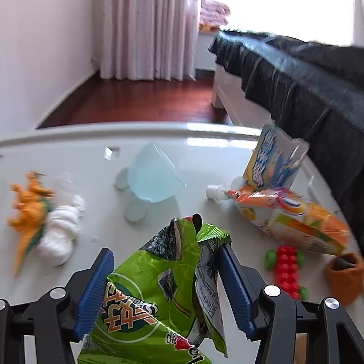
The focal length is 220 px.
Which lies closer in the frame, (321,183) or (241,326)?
(241,326)

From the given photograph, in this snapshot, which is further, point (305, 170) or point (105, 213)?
point (305, 170)

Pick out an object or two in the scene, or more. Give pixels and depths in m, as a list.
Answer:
- blue-and-yellow packet [270,161]: 0.234 m
- green snack bag [153,308]: 0.081 m

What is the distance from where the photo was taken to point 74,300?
2.58 inches

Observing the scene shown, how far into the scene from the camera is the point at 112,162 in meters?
0.29

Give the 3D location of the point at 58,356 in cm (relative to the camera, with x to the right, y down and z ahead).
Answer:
(-3.3, 4.8, 3.7)

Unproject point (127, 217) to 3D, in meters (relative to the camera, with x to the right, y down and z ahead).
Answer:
(-0.059, 0.039, 0.225)

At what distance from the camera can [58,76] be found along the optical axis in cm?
102.6

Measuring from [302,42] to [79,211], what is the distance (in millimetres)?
637

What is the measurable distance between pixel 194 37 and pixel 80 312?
1906 mm

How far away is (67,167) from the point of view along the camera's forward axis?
276mm

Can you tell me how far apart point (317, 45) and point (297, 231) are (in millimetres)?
456

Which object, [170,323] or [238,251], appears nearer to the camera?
[170,323]

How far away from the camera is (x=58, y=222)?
17.7 centimetres

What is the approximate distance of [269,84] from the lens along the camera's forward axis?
0.51 meters

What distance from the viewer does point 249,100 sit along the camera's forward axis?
62.3 cm

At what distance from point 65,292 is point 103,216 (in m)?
0.16

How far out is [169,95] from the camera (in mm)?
1481
